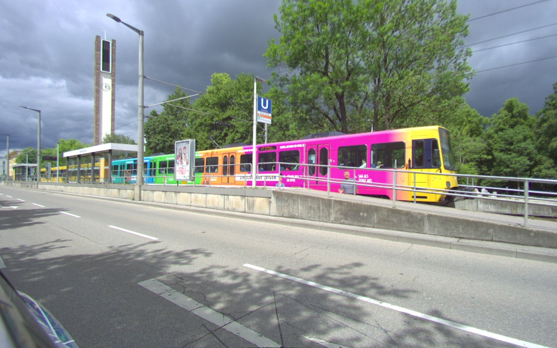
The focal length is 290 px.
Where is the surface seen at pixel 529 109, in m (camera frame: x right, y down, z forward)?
(45.40, -10.96, 51.39)

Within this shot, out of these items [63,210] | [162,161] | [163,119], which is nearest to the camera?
[63,210]

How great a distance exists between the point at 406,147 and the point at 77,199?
2098 cm

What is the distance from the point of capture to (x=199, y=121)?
35.5m

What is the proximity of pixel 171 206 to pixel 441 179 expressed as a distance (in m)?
11.5

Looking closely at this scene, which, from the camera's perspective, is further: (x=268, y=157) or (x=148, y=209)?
(x=268, y=157)

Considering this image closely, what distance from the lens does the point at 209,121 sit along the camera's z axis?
97.4 feet

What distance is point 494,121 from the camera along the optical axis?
182ft

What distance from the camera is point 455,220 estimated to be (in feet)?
20.1

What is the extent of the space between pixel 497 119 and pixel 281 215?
210 feet

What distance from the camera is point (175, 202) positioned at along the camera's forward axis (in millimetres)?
13704

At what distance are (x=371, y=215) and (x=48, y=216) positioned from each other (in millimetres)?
11877

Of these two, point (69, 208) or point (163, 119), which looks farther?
point (163, 119)

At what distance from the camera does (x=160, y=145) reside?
3365 centimetres

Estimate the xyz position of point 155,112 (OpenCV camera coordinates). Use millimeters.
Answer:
(-14892, -7334, 36378)

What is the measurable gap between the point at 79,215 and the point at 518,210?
17788mm

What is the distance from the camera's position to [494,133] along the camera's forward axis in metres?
53.1

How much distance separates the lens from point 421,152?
1172cm

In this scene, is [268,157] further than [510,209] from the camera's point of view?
Yes

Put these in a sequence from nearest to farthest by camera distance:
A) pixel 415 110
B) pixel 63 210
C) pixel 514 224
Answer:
pixel 514 224 < pixel 63 210 < pixel 415 110

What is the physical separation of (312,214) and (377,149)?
28.0 ft

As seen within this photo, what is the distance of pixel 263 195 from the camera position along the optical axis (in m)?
9.82

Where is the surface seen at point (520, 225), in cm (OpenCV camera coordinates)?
(475, 99, 558)
